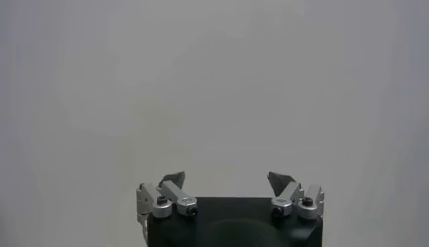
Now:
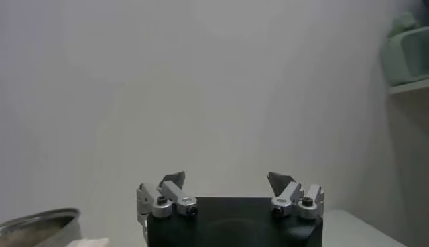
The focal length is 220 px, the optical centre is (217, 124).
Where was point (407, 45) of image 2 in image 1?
out of view
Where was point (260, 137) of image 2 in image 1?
[380, 210]
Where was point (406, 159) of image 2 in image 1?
out of view
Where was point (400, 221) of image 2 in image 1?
out of view
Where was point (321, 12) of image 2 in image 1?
out of view
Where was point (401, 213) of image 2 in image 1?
out of view
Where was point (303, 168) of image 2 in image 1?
out of view
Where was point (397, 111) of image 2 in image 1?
out of view
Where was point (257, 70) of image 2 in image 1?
[388, 116]
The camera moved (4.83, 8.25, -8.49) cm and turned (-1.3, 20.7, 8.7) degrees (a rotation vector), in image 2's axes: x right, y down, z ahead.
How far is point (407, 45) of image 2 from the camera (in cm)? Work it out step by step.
In image 1: out of view, so can't triangulate
Depth by eye ≈ 57.0 cm
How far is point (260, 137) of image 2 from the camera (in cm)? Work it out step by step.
In image 1: (380, 210)
Lens distortion: small
Without the rotation = (380, 210) rotated by (1.3, -20.7, -8.7) degrees = (287, 174)
Parallax in y = 174 - 137 = 37 px
Pixels from centre = 174 - 124 = 50 px
Depth = (focal length * move down - pixels from centre * move ahead) / parallax = (220 * 8.25 - 50 * (-8.49)) / 37 = (1815 - (-424.5)) / 37 = 2239.5 / 37 = 60.5 cm
